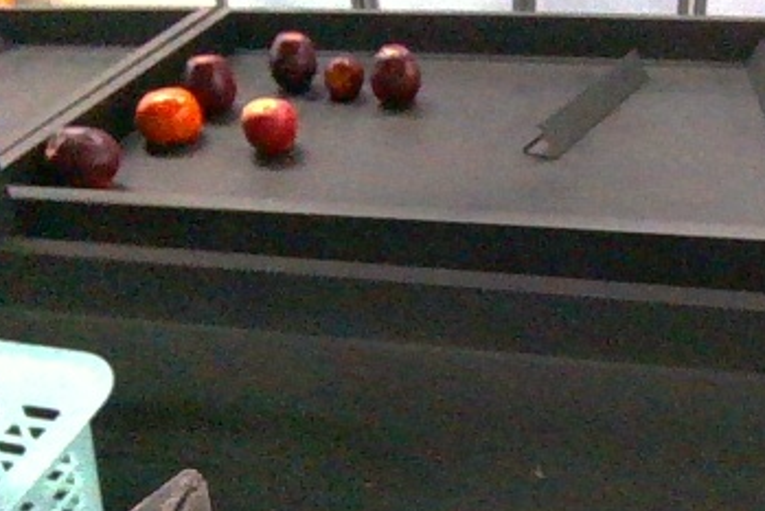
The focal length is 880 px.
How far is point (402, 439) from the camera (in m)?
0.722
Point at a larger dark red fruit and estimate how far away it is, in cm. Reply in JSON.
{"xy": [292, 51], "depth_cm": 135.7}
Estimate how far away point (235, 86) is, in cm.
133.5
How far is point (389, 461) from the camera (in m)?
0.700
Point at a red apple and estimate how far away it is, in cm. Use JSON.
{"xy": [268, 117], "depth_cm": 118.0}
